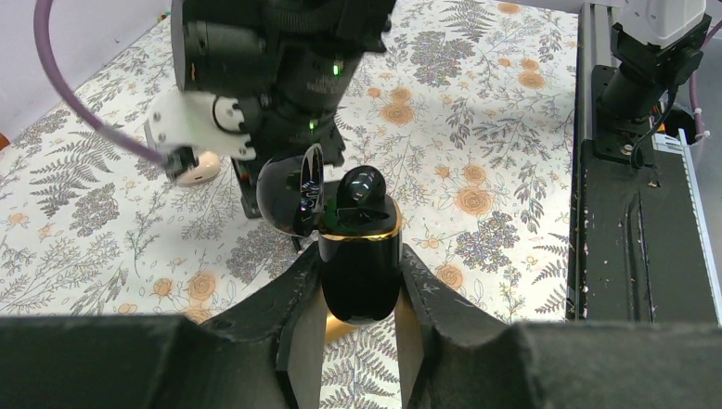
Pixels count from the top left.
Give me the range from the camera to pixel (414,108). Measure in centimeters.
56.0

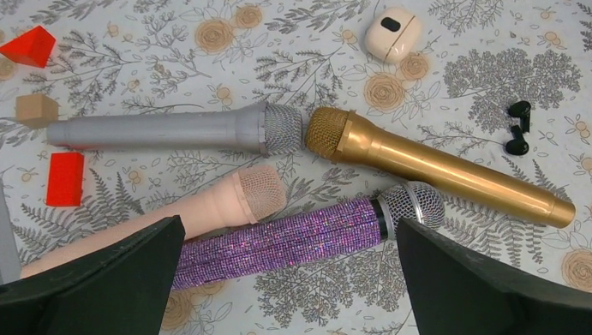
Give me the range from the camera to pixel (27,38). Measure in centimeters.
36.0

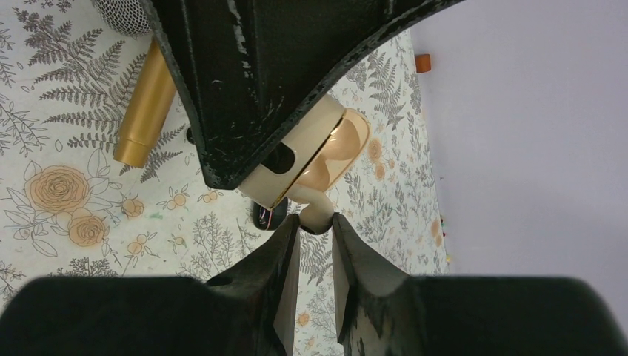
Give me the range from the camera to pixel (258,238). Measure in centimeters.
40.0

